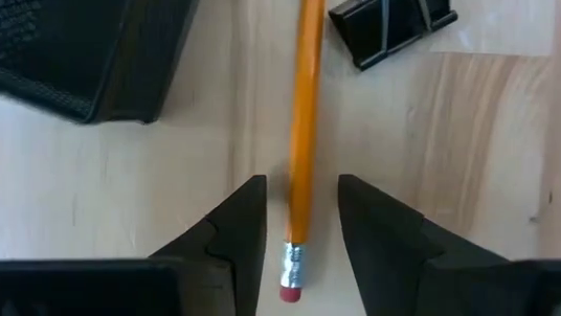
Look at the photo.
Query: Starting from the middle of the photo, should the arm slide right or left to avoid the binder clip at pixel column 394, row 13?
Result: left
Query: If a pan meant to centre the binder clip went the wrong way, which edge of the view would the binder clip drift toward, right or left?
Result: right
